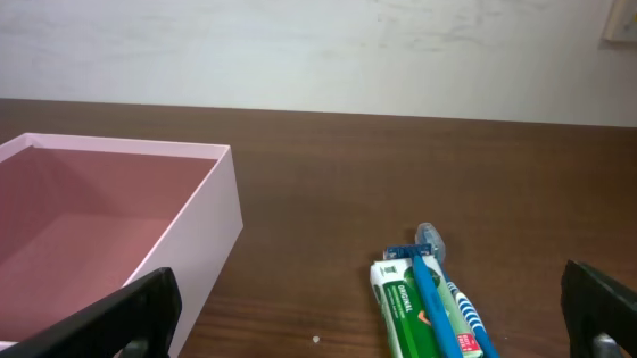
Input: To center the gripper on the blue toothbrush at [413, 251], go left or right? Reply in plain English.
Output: Right for the blue toothbrush at [413, 251].
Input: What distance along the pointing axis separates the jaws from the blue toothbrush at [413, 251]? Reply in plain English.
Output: 173 millimetres forward.
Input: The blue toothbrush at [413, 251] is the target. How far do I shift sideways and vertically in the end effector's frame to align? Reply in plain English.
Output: It's 46 millimetres right and 131 millimetres down in the gripper's frame.
